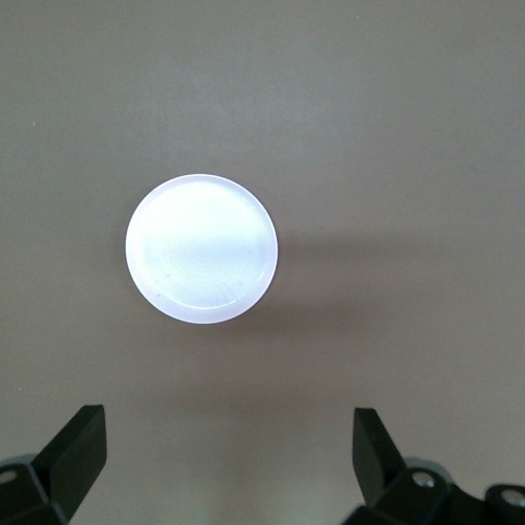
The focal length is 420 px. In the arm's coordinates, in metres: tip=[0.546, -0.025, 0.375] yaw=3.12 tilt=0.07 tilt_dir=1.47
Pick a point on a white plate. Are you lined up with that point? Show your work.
White plate: pixel (200, 234)
Going straight down, the gripper lands at: (250, 257)
Offset right in the image ~ -0.062 m
Offset up in the image ~ 0.030 m
Image right, in the arm's axes = (cos(yaw), sin(yaw)) = (cos(3.12), sin(3.12)) = (-1.000, 0.022)
Image up, in the arm's axes = (-sin(yaw), cos(yaw)) = (-0.022, -1.000)
Move = offset right * image right + offset up * image up = -0.062 * (-1.000, 0.022) + 0.030 * (-0.022, -1.000) = (0.061, -0.031) m
Goal = tip + move = (0.546, -0.025) + (0.061, -0.031) = (0.607, -0.056) m
Distance to move = sqrt(0.061**2 + (-0.031)**2) = 0.068 m
Lined up (within 0.02 m)? 0.068 >= 0.02, so no
